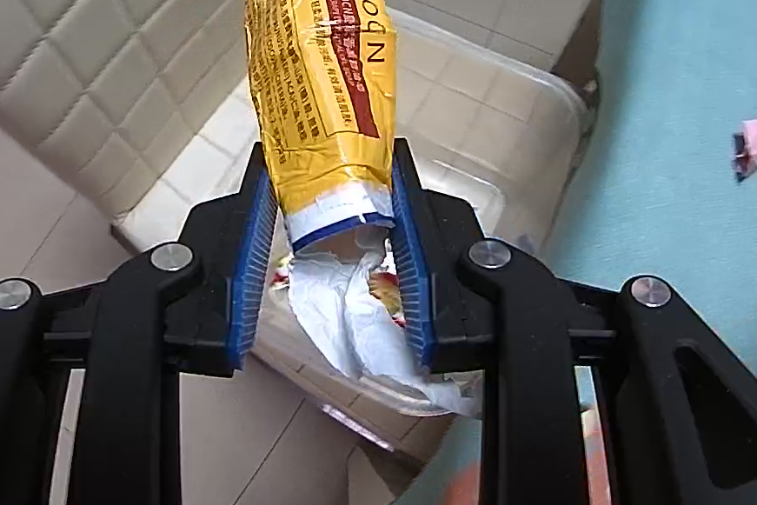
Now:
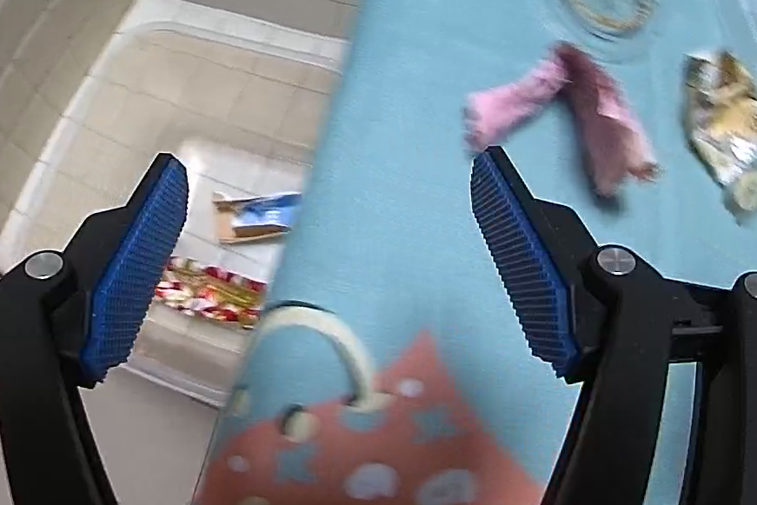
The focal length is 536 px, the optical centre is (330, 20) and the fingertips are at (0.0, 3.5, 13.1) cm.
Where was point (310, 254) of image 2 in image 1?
[607, 253]
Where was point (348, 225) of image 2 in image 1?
[643, 227]
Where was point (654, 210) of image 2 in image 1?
out of view
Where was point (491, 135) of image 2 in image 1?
out of view
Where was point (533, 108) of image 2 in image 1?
out of view
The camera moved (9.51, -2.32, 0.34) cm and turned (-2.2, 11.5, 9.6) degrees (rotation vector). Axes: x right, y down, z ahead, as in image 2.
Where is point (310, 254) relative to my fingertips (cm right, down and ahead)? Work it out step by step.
Match in image 1: (607, 253)
Lens distortion: too large to triangulate
Depth by eye ~ 20.0 cm
Right of the camera ~ -0.8 cm
Down from the camera ~ 9.4 cm
From the fingertips = (right, down, depth) - fingertips = (-0.8, 9.4, 20.0) - (0.0, 3.5, 13.1) = (-0.8, 5.9, 6.9) cm
Between the fingers? no
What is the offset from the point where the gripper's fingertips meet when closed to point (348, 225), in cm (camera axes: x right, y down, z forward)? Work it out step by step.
Match in image 1: (643, 227)
Lens distortion: too large to triangulate
Depth by eye ~ 20.4 cm
Right of the camera ~ 0.8 cm
Down from the camera ~ 8.2 cm
From the fingertips = (right, down, depth) - fingertips = (0.8, 8.2, 20.4) - (0.0, 3.5, 13.1) = (0.8, 4.7, 7.3) cm
Between the fingers? no
